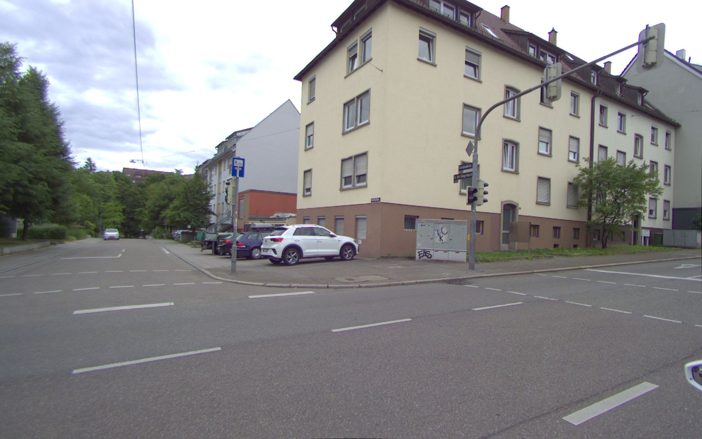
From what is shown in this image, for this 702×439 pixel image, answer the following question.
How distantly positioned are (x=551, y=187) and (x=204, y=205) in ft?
128

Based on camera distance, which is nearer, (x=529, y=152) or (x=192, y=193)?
(x=529, y=152)

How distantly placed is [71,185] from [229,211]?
16.5m

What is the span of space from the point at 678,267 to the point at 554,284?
8269 millimetres

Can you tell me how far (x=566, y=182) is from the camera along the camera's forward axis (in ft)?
77.4

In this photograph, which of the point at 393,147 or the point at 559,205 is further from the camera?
the point at 559,205

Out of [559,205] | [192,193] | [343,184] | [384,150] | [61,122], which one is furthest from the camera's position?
[192,193]

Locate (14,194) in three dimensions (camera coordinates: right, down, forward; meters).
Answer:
(-18.18, -1.43, 19.27)

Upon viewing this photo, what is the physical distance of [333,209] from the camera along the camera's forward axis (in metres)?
19.6

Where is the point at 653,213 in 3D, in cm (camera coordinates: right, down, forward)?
(2539, -70, 3042)

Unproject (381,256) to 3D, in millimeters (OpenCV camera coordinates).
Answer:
(1180, 1424, 15252)

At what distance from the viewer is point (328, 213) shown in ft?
65.7

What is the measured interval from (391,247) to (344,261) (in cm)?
312

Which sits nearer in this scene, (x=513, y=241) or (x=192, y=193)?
(x=513, y=241)

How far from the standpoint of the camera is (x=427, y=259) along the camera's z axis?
572 inches

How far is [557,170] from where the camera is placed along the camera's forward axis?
22992 millimetres

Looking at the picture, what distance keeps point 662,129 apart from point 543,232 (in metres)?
19.3

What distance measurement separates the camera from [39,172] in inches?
795

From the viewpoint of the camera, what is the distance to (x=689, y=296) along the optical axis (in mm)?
7962

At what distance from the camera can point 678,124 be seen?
31506mm

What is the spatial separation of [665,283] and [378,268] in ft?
26.1

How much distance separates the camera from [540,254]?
16.9 metres

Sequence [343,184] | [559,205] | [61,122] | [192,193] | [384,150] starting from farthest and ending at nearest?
[192,193], [61,122], [559,205], [343,184], [384,150]
